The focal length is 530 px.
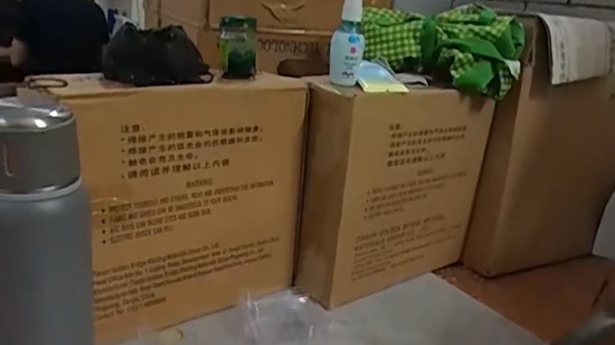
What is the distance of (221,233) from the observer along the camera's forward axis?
0.612 meters

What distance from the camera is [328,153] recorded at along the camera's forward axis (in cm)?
62.9

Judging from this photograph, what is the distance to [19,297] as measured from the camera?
1.289ft

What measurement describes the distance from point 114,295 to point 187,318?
0.099m

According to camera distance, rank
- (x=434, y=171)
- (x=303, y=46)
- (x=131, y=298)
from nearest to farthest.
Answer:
1. (x=131, y=298)
2. (x=434, y=171)
3. (x=303, y=46)

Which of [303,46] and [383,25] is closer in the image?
[383,25]

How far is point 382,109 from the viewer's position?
24.22 inches

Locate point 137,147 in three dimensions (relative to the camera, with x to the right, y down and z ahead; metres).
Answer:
(-0.165, -0.025, 0.515)

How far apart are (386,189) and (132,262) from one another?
0.314 metres

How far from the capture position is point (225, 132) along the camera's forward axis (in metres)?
0.571

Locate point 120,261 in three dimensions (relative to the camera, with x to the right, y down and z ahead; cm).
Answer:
(-19.1, 9.1, 54.0)

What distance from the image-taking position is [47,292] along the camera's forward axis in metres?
0.402

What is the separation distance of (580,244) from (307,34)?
0.592 metres

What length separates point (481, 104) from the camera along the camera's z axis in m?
0.745

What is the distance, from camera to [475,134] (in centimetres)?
75.6

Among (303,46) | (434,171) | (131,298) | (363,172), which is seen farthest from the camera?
(303,46)

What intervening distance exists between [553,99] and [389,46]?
0.248m

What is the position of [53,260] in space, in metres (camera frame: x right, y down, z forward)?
(-0.190, 0.065, 0.394)

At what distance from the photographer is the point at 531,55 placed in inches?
28.30

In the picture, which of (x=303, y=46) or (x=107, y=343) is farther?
(x=303, y=46)

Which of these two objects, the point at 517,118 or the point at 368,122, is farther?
the point at 517,118

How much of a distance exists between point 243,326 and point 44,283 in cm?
24.8

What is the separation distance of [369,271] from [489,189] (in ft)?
0.766
